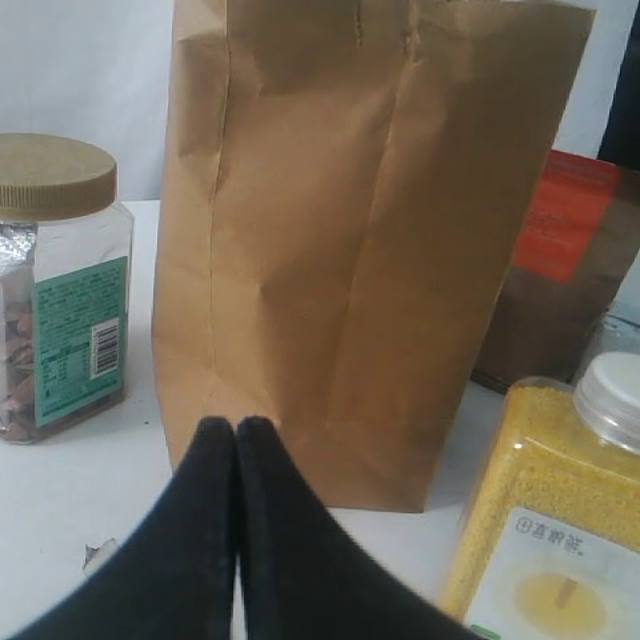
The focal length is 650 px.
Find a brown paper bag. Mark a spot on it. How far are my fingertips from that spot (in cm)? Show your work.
Where the fingertips would meet: at (233, 465), depth ≈ 12.0 cm
Brown paper bag: at (358, 146), depth ≈ 27.0 cm
Ahead = object depth - fingertip depth = 27.0 - 12.0 = 15.0 cm
Right of the fingertips ≈ 5.3 cm
Down from the fingertips ≈ -9.1 cm
Total distance = √(ahead² + right² + down²) = √(15.0² + 5.3² + (-9.1)²) = 18.3 cm
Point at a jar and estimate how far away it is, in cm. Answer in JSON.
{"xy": [30, 232], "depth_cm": 33.7}
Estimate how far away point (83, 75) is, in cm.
77.7
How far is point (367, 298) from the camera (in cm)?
30.4
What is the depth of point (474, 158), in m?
0.27
